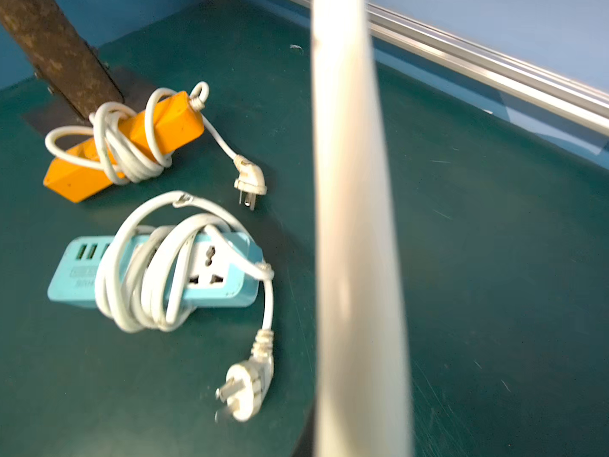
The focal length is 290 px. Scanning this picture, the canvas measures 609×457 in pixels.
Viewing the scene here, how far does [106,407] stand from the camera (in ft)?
0.86

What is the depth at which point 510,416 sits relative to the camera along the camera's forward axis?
0.22m

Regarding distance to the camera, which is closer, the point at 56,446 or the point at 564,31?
the point at 56,446

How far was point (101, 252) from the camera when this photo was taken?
27.4 centimetres

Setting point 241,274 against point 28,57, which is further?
point 28,57

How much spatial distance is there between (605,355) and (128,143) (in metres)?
0.50

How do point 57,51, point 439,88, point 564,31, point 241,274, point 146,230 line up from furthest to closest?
point 439,88, point 57,51, point 564,31, point 146,230, point 241,274

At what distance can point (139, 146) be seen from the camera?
33.1 cm

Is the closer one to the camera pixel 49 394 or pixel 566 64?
pixel 49 394

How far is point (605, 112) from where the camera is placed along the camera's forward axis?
0.881 ft

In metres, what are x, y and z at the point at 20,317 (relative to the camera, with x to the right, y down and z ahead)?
(-0.254, 0.073, 0.306)

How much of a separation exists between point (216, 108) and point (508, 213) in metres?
0.42

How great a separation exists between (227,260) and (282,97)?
295 mm

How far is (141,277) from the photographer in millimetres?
242

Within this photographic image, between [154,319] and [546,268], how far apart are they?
0.37 m

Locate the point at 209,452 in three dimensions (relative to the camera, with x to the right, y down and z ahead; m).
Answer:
(-0.068, 0.154, 0.239)

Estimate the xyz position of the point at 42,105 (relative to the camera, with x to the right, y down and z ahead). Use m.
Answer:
(-0.378, -0.169, 0.462)

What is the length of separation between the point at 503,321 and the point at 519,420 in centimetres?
7.3

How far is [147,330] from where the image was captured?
287 millimetres

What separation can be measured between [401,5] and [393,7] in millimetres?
13

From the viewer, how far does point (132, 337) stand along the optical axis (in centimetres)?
28.6

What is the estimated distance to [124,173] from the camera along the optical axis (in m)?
0.33

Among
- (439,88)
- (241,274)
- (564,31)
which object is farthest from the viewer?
(439,88)
